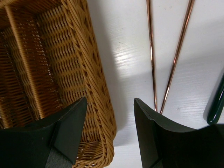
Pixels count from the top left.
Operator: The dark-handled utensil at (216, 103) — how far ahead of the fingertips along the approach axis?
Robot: around 22 mm
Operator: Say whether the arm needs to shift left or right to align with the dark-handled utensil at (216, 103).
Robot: right
